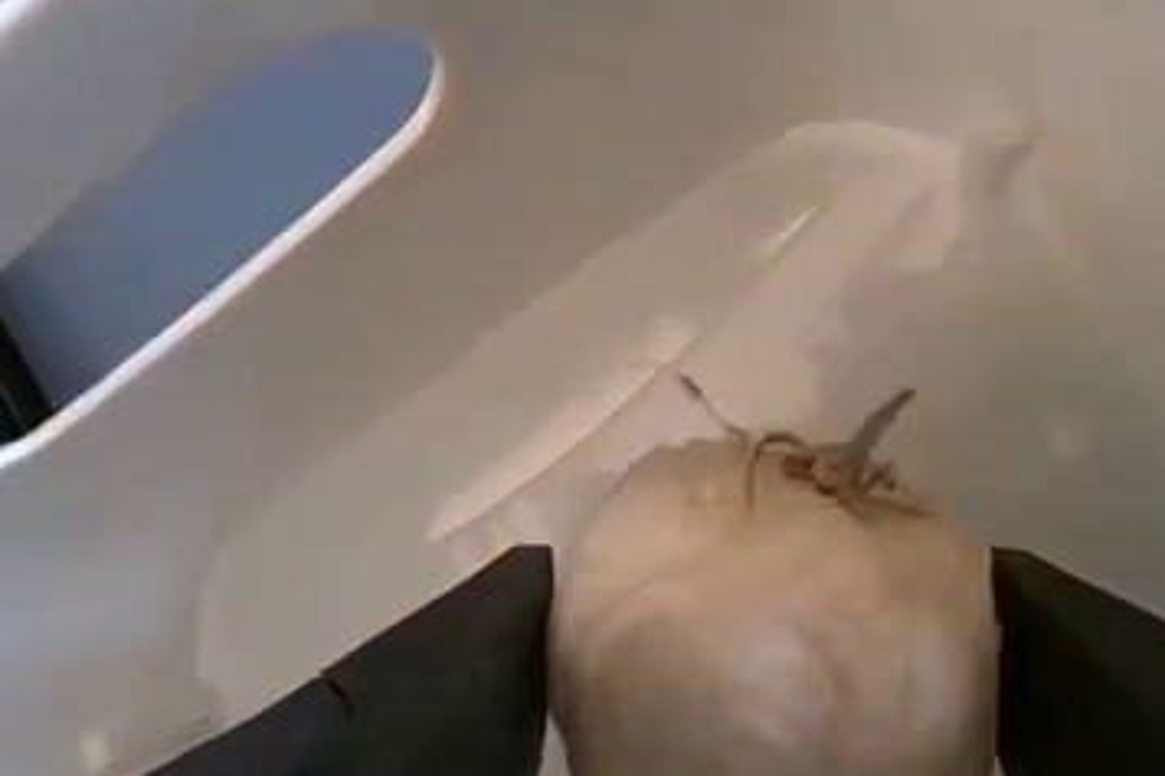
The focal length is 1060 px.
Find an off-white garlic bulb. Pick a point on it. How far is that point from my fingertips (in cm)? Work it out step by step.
Where the fingertips would meet: pixel (736, 599), depth ≈ 11.0 cm
Off-white garlic bulb: pixel (777, 672), depth ≈ 8.9 cm
Forward = object depth - fingertip depth = 8.9 - 11.0 = -2.1 cm
Right of the fingertips ≈ 0.2 cm
Down from the fingertips ≈ 0.3 cm
Total distance = √(forward² + right² + down²) = √((-2.1)² + 0.2² + 0.3²) = 2.1 cm
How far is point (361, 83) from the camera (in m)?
0.141
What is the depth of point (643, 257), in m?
0.129
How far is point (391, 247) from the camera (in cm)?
12.7
